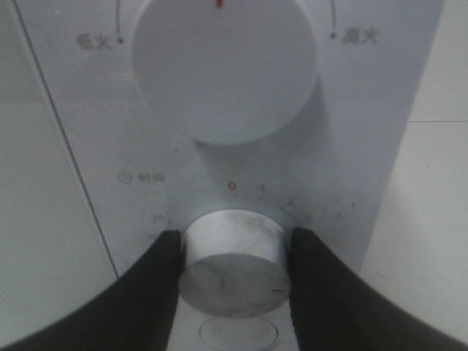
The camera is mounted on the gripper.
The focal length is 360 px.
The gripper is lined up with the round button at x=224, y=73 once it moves 0.3 cm to the left and 6.3 cm up.
